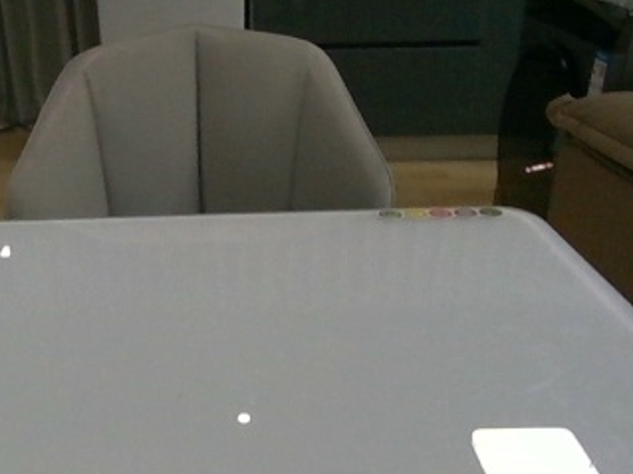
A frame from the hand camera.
- The spot at (48, 199) or the spot at (98, 342), farther from camera?
- The spot at (48, 199)
- How far is the spot at (417, 350) located from the spot at (225, 155)? No need to be exact. Spell it out.
- Four hundred seventy millimetres
- Let me know how far beyond the spot at (417, 350) the spot at (108, 125) sits along the viewing direction. No need to be exact. Spell it out.
- Three hundred forty-six millimetres
- Report the point-to-point distance between the spot at (459, 274) and the spot at (108, 171). No need to be exact. Spell it out.
- Four hundred seventy-one millimetres
- Distance of the spot at (459, 274) from the lens? No need to be exact. Spell it out.
- Seven hundred ninety-four millimetres
